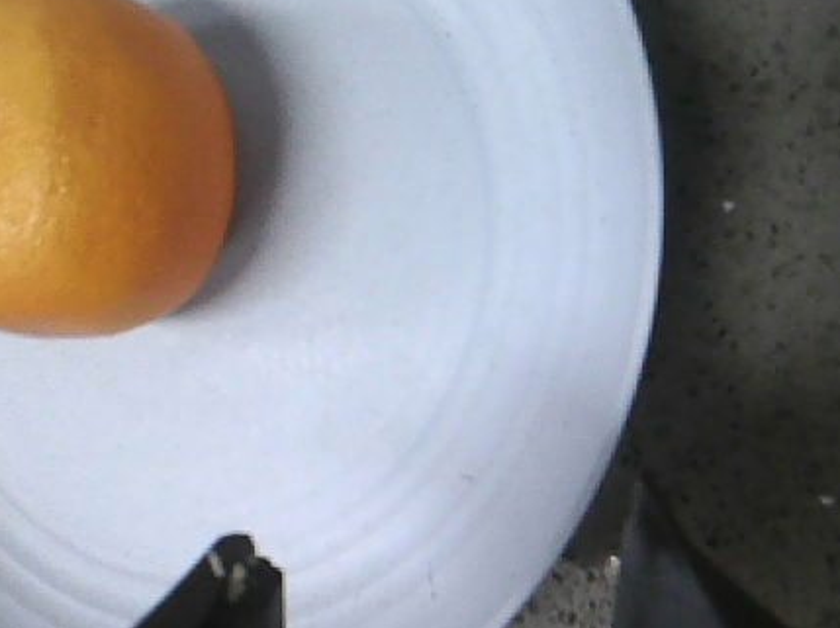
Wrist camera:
[request] Would the horizontal pixel coordinate of the centre be larger than that of the orange at (46, 147)?
[reply] yes
[request] Answer false or true: in the wrist camera view, the gripper is to the left of the orange at (46, 147).
[reply] false
